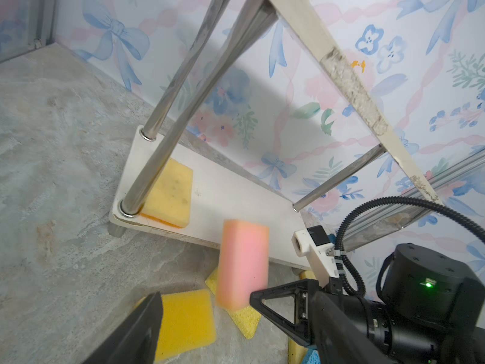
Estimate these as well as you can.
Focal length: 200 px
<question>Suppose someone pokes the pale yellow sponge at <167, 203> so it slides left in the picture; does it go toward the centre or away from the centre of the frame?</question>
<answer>Away from the centre.</answer>
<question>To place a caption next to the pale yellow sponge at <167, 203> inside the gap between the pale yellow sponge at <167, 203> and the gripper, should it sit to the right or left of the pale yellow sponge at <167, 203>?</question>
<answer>Right.</answer>
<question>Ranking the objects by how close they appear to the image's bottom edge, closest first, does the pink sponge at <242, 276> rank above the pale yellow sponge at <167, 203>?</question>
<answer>Yes.</answer>
